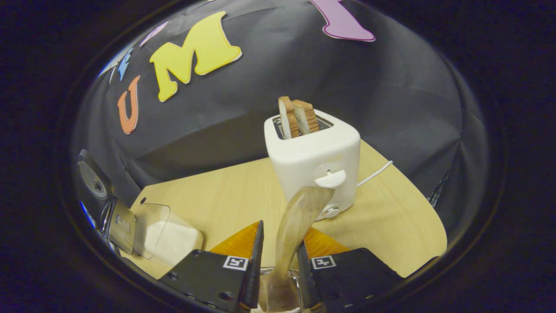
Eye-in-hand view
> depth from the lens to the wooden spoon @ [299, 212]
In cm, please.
I'd say 9.7 cm.
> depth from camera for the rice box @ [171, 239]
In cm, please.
Around 23.3 cm.
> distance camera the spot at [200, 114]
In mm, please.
Somewhere near 371 mm.
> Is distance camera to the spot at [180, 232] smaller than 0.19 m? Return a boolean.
false
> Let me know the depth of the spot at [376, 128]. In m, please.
It's about 0.364 m away.
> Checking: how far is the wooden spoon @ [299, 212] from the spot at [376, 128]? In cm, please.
They're about 45.4 cm apart.
